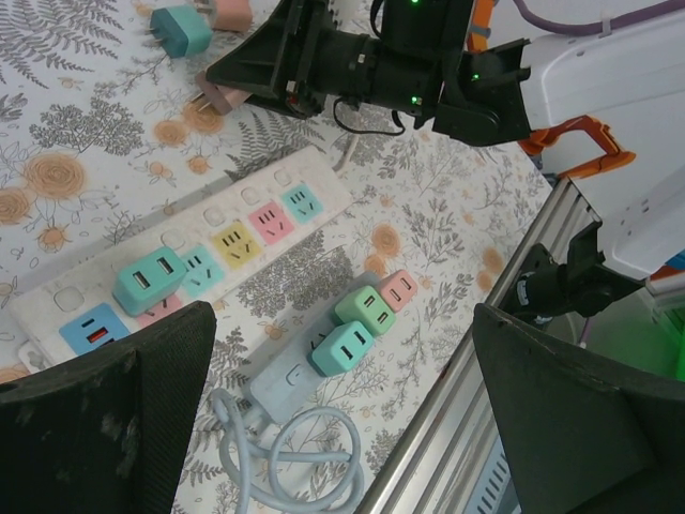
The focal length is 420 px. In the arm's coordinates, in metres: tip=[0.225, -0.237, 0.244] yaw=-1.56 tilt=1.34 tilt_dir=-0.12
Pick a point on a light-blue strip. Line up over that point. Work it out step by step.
Light-blue strip: pixel (280, 377)
Going straight down, the gripper lands at: (203, 387)
Gap right in the picture ~ 0.056 m
Gap up in the picture ~ 0.008 m
Picture right, in the arm's axes = (cos(yaw), sin(yaw)) = (cos(-1.56), sin(-1.56)) = (0.011, -1.000)
Picture up, in the arm's axes = (-sin(yaw), cos(yaw)) = (1.000, 0.011)
Move = gap right * picture right + gap up * picture up = 0.056 * (0.011, -1.000) + 0.008 * (1.000, 0.011) = (0.009, -0.056) m
New position = tip + move = (0.225, -0.237) + (0.009, -0.056) = (0.234, -0.293) m
Distance to move = sqrt(0.009**2 + (-0.056)**2) = 0.057 m
Lined up already (within 0.02 m)? 0.057 >= 0.02, so no
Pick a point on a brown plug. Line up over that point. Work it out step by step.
Brown plug: pixel (219, 96)
Going straight down, the gripper lands at: (203, 387)
Gap right in the picture ~ -0.028 m, ignoring height (the point only appears right of the landing spot because of the viewpoint)
Gap up in the picture ~ 0.273 m
Picture right, in the arm's axes = (cos(yaw), sin(yaw)) = (cos(-1.56), sin(-1.56)) = (0.011, -1.000)
Picture up, in the arm's axes = (-sin(yaw), cos(yaw)) = (1.000, 0.011)
Move = gap right * picture right + gap up * picture up = -0.028 * (0.011, -1.000) + 0.273 * (1.000, 0.011) = (0.273, 0.031) m
New position = tip + move = (0.225, -0.237) + (0.273, 0.031) = (0.498, -0.206) m
Distance to move = sqrt(0.273**2 + 0.031**2) = 0.275 m
Lined up already (within 0.02 m)? 0.275 >= 0.02, so no
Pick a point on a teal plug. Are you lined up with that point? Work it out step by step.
Teal plug: pixel (150, 281)
Going straight down, the gripper lands at: (203, 387)
Gap right in the picture ~ -0.058 m
Gap up in the picture ~ 0.054 m
Picture right, in the arm's axes = (cos(yaw), sin(yaw)) = (cos(-1.56), sin(-1.56)) = (0.011, -1.000)
Picture up, in the arm's axes = (-sin(yaw), cos(yaw)) = (1.000, 0.011)
Move = gap right * picture right + gap up * picture up = -0.058 * (0.011, -1.000) + 0.054 * (1.000, 0.011) = (0.053, 0.059) m
New position = tip + move = (0.225, -0.237) + (0.053, 0.059) = (0.278, -0.178) m
Distance to move = sqrt(0.053**2 + 0.059**2) = 0.079 m
Lined up (within 0.02 m)? 0.079 >= 0.02, so no
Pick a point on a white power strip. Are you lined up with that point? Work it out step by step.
White power strip: pixel (252, 220)
Going straight down, the gripper lands at: (203, 387)
Gap right in the picture ~ 0.017 m
Gap up in the picture ~ 0.143 m
Picture right, in the arm's axes = (cos(yaw), sin(yaw)) = (cos(-1.56), sin(-1.56)) = (0.011, -1.000)
Picture up, in the arm's axes = (-sin(yaw), cos(yaw)) = (1.000, 0.011)
Move = gap right * picture right + gap up * picture up = 0.017 * (0.011, -1.000) + 0.143 * (1.000, 0.011) = (0.143, -0.015) m
New position = tip + move = (0.225, -0.237) + (0.143, -0.015) = (0.368, -0.252) m
Distance to move = sqrt(0.143**2 + (-0.015)**2) = 0.144 m
Lined up (within 0.02 m)? 0.144 >= 0.02, so no
